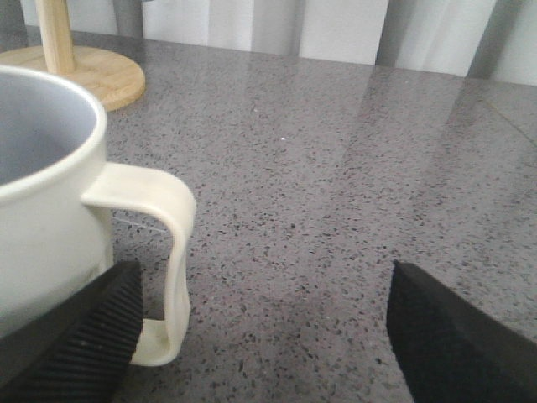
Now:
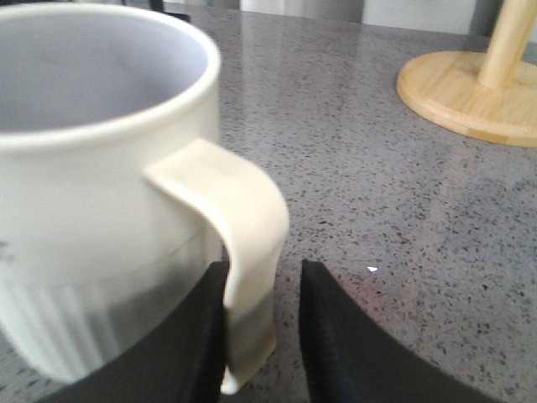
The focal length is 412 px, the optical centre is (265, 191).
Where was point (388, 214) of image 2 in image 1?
out of view
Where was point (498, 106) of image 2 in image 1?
hidden
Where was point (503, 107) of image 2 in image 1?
hidden
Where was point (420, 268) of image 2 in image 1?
out of view
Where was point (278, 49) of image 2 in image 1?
out of view
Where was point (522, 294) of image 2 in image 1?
out of view
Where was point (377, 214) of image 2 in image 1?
out of view
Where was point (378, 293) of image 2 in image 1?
out of view
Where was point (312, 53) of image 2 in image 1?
out of view
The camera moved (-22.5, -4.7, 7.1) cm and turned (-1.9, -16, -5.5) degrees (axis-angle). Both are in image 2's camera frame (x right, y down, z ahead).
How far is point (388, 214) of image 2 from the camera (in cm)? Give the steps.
Match in image 1: out of view, so can't triangulate
Depth ≈ 20.8 cm
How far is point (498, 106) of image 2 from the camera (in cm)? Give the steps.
Match in image 1: hidden, so can't triangulate
Depth ≈ 28.1 cm
